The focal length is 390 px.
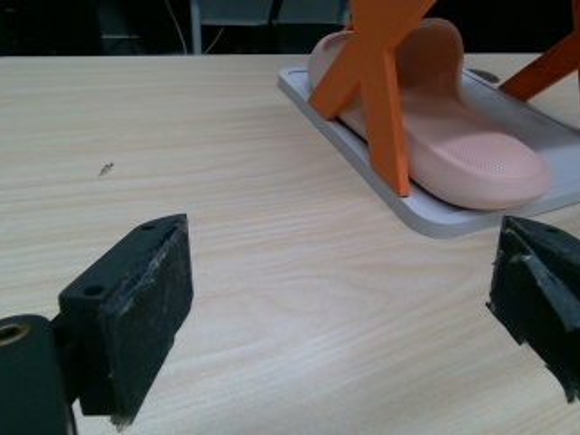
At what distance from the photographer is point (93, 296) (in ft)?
0.21

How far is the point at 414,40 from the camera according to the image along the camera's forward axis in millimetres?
305

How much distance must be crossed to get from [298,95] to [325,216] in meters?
0.16

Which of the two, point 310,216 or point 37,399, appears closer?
point 37,399

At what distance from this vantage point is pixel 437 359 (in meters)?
0.17

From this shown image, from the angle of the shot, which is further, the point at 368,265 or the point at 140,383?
the point at 368,265

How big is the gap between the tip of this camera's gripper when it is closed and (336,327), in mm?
84

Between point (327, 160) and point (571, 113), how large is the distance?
1.065 feet

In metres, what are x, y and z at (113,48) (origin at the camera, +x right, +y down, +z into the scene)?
(-0.905, -0.871, 2.058)

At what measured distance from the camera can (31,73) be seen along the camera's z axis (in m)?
0.37

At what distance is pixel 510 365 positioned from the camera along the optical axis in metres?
0.17

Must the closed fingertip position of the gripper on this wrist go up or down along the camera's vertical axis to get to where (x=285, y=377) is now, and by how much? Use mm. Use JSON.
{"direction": "down", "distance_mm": 59}

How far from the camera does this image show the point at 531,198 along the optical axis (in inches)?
9.33

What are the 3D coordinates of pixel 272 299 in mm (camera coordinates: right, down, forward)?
(-8, 40, 194)

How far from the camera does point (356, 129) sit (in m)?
0.30

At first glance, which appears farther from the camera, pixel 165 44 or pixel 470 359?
pixel 165 44

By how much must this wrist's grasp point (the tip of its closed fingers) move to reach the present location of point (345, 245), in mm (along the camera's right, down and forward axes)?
(17, 9, 114)

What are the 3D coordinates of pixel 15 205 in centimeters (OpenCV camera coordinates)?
(-15.6, -0.7, 23.1)

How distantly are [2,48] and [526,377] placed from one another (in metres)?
1.82

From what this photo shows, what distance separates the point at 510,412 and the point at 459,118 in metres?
0.20

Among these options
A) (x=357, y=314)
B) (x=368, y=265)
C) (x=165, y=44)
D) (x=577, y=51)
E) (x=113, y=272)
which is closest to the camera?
(x=113, y=272)

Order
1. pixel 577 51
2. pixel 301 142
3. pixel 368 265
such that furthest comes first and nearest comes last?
pixel 577 51 → pixel 301 142 → pixel 368 265

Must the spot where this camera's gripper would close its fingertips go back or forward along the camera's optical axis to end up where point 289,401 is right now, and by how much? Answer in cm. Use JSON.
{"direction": "forward", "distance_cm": 4.3}

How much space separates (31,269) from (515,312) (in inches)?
8.21

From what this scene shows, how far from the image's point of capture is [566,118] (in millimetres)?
411

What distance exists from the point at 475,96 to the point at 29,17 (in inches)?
70.62

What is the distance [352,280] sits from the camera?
207mm
